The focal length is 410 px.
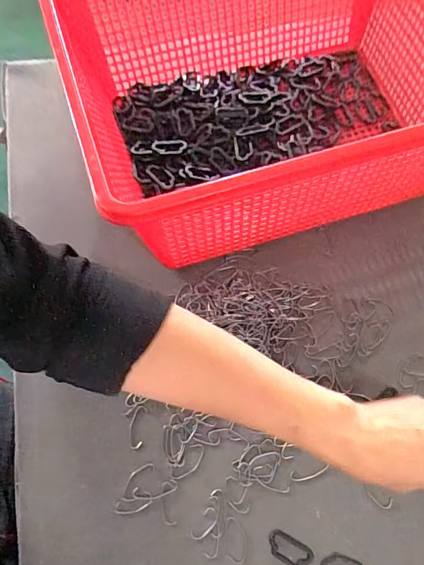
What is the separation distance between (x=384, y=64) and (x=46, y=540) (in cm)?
63.3

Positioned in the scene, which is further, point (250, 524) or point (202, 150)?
point (202, 150)

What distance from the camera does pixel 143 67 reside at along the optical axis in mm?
544

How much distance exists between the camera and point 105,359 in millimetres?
270

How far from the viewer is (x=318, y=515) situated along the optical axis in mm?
300

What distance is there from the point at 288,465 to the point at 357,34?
556 millimetres

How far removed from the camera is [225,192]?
1.061 feet

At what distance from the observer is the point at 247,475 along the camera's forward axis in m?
0.324

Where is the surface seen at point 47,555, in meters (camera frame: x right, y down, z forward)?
(-0.137, 0.232, 0.311)

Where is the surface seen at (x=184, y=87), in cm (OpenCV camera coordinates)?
(-2.4, -20.7, 54.5)

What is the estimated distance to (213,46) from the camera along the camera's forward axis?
553 mm

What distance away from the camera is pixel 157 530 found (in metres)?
0.310

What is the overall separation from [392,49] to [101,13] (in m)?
0.321

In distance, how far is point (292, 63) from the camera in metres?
0.582

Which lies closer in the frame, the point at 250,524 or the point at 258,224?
the point at 250,524

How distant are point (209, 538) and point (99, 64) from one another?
501 millimetres

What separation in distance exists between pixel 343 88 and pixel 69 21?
12.03 inches

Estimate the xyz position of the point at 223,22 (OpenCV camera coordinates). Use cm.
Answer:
(2.1, -27.2, 54.4)

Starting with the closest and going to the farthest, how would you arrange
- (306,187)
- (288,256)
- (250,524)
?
1. (250,524)
2. (306,187)
3. (288,256)

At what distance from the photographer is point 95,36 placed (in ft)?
1.669

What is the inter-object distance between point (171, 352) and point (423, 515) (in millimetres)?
256

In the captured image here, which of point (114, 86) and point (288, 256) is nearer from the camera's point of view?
point (288, 256)

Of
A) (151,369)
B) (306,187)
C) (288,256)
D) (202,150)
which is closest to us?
(151,369)
